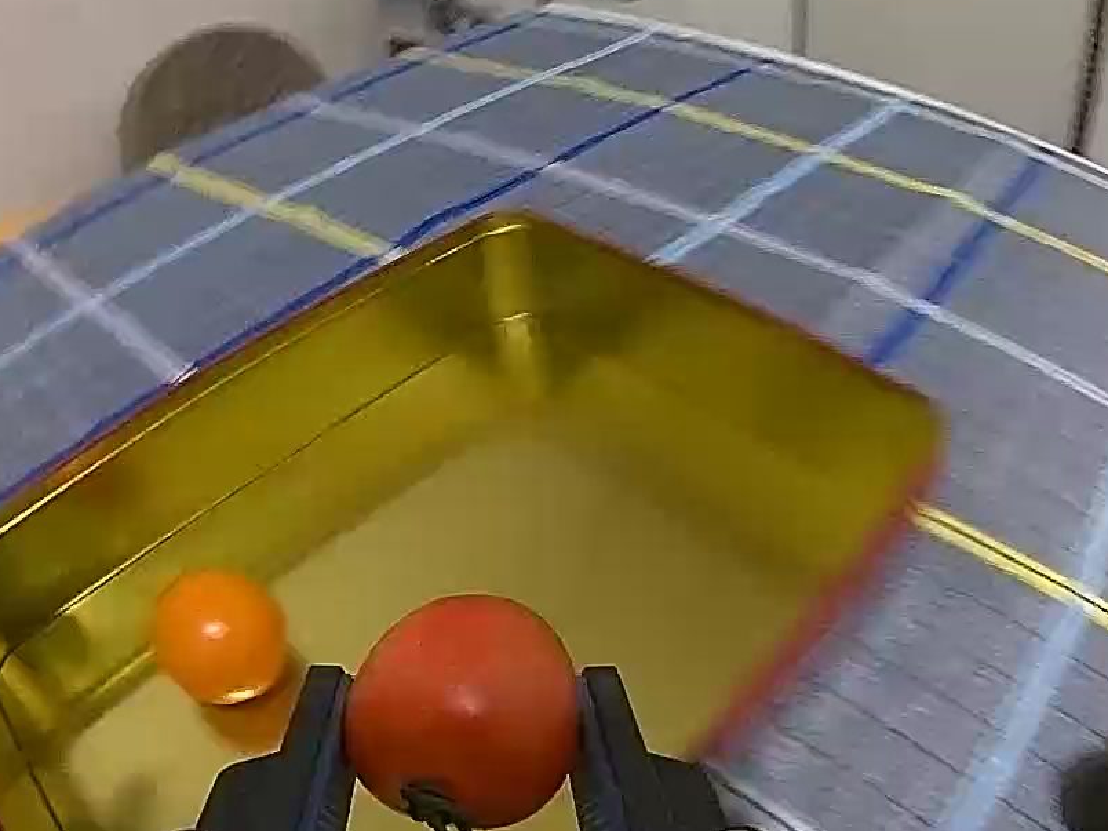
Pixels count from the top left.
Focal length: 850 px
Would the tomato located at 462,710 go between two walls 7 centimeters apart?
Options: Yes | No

Yes

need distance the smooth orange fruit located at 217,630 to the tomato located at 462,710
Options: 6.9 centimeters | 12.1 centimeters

12.1 centimeters

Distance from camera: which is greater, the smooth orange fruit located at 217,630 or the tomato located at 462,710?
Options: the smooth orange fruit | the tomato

the smooth orange fruit

